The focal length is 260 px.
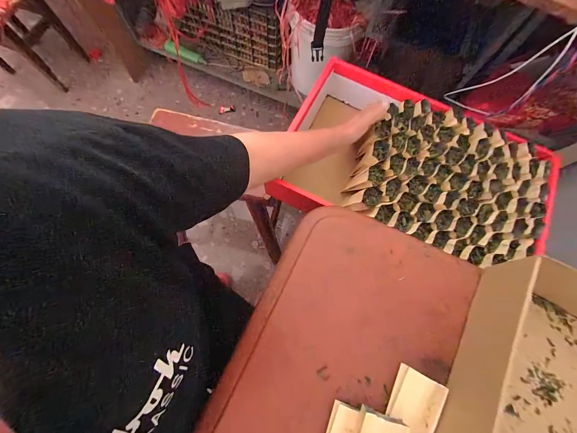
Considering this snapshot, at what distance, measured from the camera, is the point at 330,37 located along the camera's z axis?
0.835 m

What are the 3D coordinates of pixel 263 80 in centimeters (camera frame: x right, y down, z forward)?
(-11.0, -59.7, 112.6)

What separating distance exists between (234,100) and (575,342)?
4.276 feet

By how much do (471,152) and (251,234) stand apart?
2.622ft

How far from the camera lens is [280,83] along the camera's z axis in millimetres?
1095

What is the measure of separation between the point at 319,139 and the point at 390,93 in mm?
234

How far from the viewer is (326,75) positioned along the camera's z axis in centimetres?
55.7

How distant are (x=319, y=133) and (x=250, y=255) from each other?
708 mm

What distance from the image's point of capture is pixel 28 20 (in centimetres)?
104.0

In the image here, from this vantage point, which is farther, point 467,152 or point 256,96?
point 256,96

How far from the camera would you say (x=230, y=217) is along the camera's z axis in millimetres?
1085

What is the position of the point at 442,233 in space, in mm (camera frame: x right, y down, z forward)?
(274, 30, 459)

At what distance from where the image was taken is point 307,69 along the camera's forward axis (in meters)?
0.980

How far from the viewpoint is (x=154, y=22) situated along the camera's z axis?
1061 millimetres

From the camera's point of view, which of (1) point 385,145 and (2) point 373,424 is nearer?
(2) point 373,424

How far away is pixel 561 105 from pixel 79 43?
5.772 feet

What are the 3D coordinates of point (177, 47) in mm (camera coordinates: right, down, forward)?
(-467, -708, 1079)

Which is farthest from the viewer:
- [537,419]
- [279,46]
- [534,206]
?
[279,46]

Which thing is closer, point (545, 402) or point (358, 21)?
point (545, 402)

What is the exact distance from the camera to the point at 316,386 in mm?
316

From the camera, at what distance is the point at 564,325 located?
0.334 metres

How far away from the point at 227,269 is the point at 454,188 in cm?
83.5

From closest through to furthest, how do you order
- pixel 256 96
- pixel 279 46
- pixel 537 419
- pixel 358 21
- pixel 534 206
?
pixel 537 419 < pixel 534 206 < pixel 358 21 < pixel 279 46 < pixel 256 96
